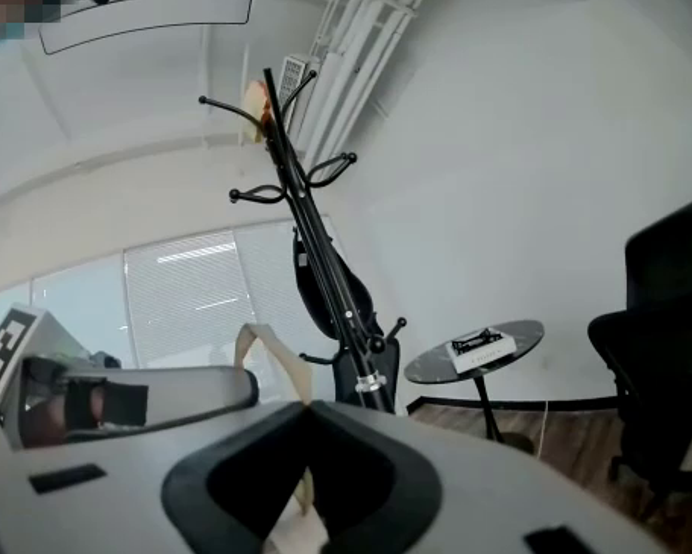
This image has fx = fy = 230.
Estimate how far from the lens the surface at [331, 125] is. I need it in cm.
Roughly 196.5 centimetres
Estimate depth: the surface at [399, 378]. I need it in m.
Roughly 2.287 metres
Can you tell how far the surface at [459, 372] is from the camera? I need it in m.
Roughly 0.889 metres
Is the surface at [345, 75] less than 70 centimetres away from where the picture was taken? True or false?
False
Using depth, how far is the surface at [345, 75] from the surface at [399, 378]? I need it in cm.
Roughly 279.8 centimetres
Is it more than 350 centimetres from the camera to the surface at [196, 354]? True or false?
False
